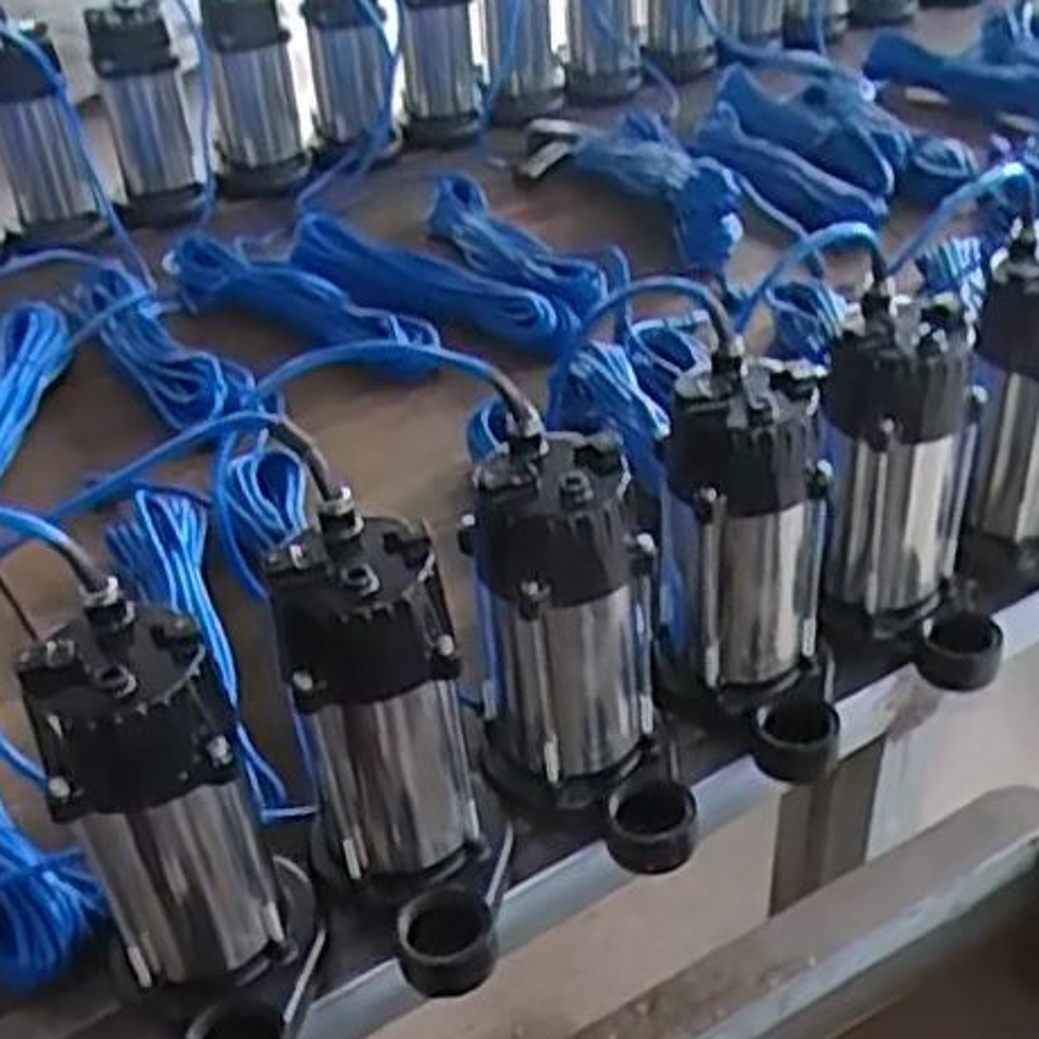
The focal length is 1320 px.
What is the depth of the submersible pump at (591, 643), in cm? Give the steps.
Edge pixels: (563, 432), (635, 875)
Real span ~ 26.3 cm
Span in pixels = sqrt((635 - 563)**2 + (875 - 432)**2) = 449 px
Distance from the camera = focal length * real span / span in pixels = 1320 * 26.3 / 449 = 77.3 cm
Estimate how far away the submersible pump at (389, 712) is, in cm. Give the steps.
Edge pixels: (323, 495), (463, 994)
Real span ~ 28.4 cm
Span in pixels = sqrt((463 - 323)**2 + (994 - 495)**2) = 518 px
Distance from the camera = focal length * real span / span in pixels = 1320 * 28.4 / 518 = 72.4 cm
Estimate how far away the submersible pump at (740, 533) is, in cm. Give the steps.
Edge pixels: (737, 339), (756, 764)
Real span ~ 26.6 cm
Span in pixels = sqrt((756 - 737)**2 + (764 - 339)**2) = 425 px
Distance from the camera = focal length * real span / span in pixels = 1320 * 26.6 / 425 = 82.6 cm
